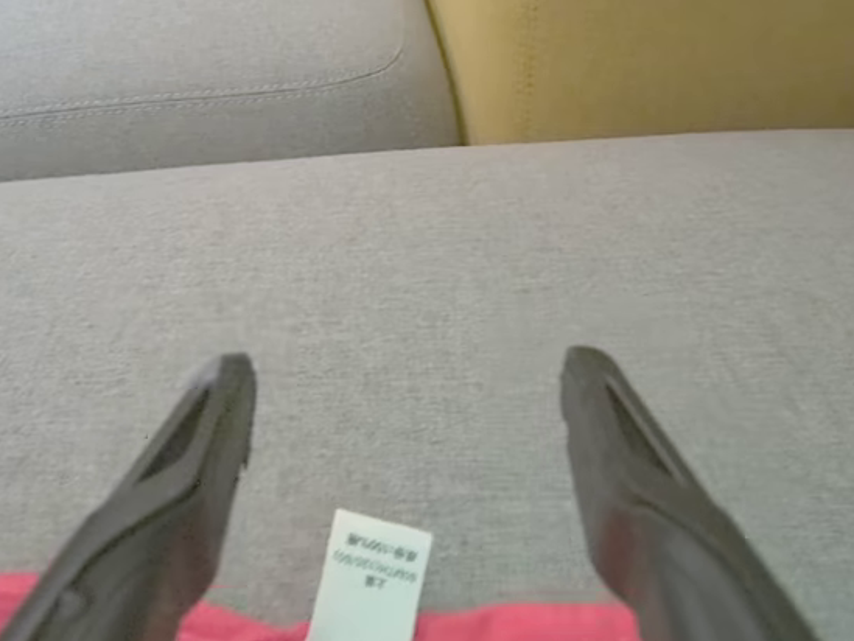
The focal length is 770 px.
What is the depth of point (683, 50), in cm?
46.2
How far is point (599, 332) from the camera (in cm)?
26.2
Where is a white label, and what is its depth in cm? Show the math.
Pixel: (378, 553)
Endpoints: (321, 580), (418, 602)
Size in the image = √((418 - 321)² + (602 - 580)²) = 99 px
True size ≈ 2.5 cm
Depth = focal length × true size / size in the image = 770 × 2.5 / 99 = 19.4 cm
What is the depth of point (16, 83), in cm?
51.7
